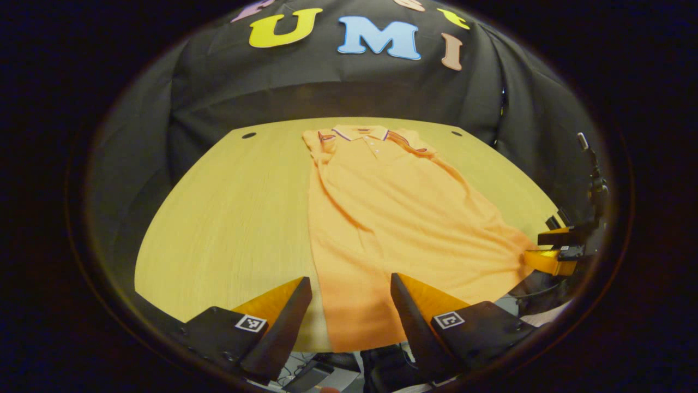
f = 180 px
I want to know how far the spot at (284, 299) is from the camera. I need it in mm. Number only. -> 98
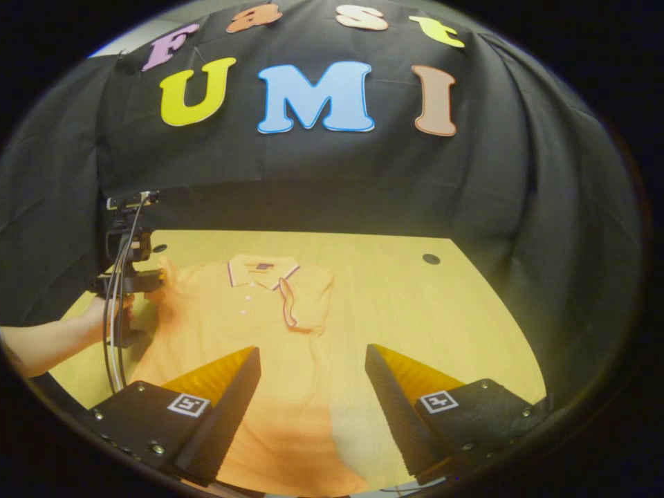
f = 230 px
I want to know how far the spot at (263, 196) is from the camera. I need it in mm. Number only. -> 654
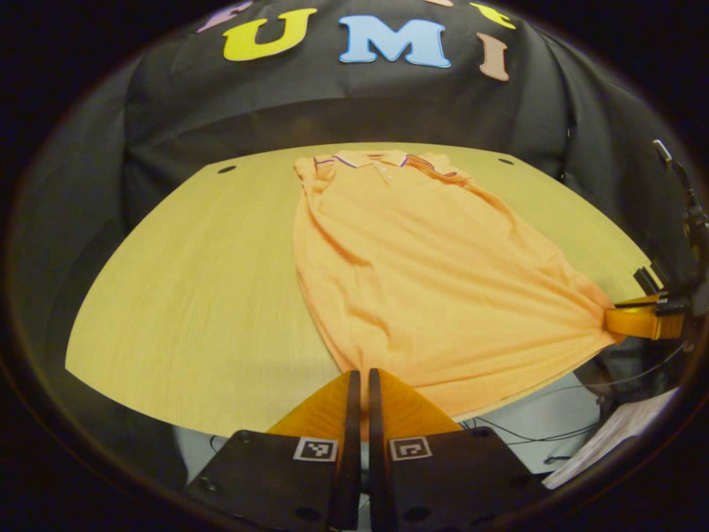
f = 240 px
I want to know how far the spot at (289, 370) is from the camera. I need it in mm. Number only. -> 150
